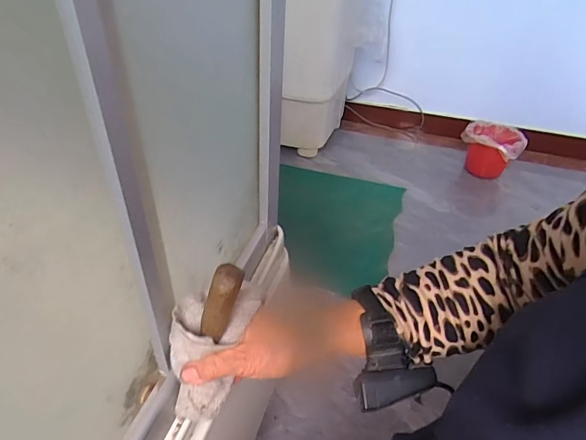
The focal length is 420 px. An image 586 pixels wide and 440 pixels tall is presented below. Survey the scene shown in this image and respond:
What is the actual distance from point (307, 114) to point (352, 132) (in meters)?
0.405

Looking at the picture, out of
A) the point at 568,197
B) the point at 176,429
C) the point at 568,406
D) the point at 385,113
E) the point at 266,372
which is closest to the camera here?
the point at 568,406

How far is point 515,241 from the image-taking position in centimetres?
35.0

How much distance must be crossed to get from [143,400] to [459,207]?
1383 millimetres

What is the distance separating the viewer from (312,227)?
1396 millimetres

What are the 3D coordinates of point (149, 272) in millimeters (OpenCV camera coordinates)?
(-109, 40, 313)

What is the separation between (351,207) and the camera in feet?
4.821

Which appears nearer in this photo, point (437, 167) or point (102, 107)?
point (102, 107)

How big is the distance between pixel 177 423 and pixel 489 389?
28.6 cm

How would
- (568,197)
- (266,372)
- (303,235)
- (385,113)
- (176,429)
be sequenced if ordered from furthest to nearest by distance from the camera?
(385,113) > (568,197) > (303,235) > (176,429) > (266,372)

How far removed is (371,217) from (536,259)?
1.126 metres

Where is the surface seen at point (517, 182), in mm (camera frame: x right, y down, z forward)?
(875, -143, 1648)

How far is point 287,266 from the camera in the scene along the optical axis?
62.8cm

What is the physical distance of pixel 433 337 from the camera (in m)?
0.363

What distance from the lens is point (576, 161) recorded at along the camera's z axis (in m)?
1.712

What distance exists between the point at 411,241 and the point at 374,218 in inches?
5.72

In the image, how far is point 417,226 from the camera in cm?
141.5

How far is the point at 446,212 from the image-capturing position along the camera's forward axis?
4.889ft

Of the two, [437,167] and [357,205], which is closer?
[357,205]

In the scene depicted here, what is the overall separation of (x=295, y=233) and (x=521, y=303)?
3.436 ft

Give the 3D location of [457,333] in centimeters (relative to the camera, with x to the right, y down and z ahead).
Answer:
(14.2, 9.8, 35.9)

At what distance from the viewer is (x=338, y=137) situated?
6.040ft

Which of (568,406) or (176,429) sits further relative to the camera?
(176,429)
